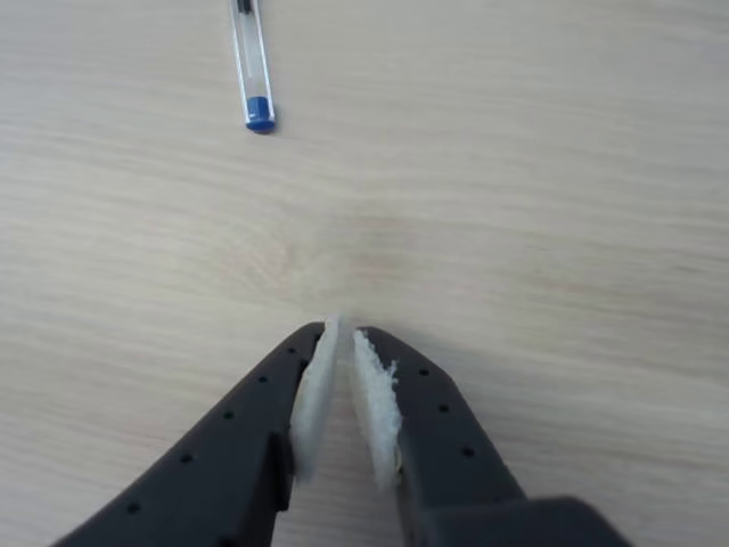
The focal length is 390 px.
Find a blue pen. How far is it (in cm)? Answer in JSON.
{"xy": [252, 70], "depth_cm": 14.2}
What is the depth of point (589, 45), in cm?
13.5
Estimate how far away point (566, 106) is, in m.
0.134
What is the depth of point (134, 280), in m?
0.135
